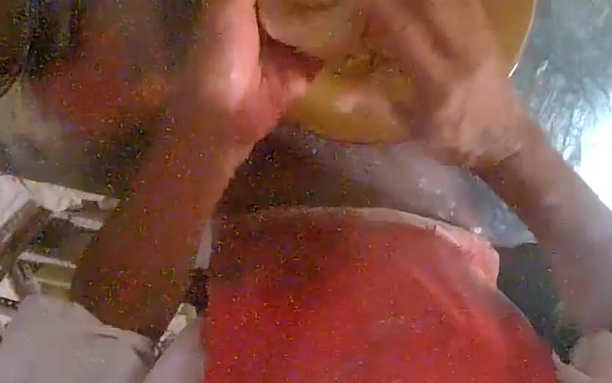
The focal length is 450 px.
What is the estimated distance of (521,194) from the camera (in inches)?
11.41

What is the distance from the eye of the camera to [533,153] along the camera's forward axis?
0.281m

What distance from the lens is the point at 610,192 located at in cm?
51.5

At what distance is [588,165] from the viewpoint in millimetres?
494

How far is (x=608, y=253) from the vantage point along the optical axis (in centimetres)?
28.8
